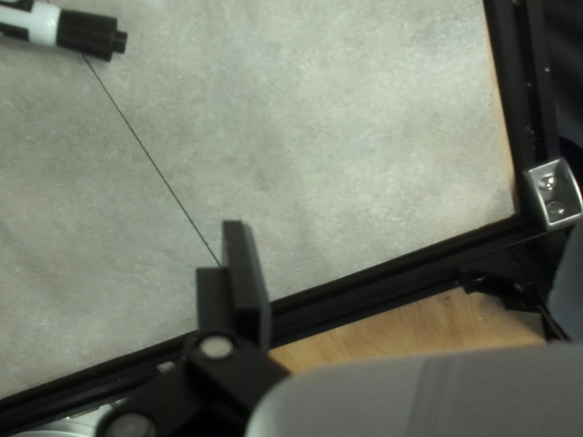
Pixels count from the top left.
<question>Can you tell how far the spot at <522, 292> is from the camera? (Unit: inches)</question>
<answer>12.0 inches.</answer>
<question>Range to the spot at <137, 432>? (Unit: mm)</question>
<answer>90 millimetres.</answer>
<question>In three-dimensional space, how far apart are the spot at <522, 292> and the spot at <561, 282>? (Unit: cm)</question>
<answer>14.8 centimetres.</answer>
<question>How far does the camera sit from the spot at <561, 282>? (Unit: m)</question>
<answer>0.165 metres.</answer>
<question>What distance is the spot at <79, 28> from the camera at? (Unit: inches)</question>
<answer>8.5 inches.</answer>
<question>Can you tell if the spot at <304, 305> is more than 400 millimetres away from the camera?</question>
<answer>No.</answer>
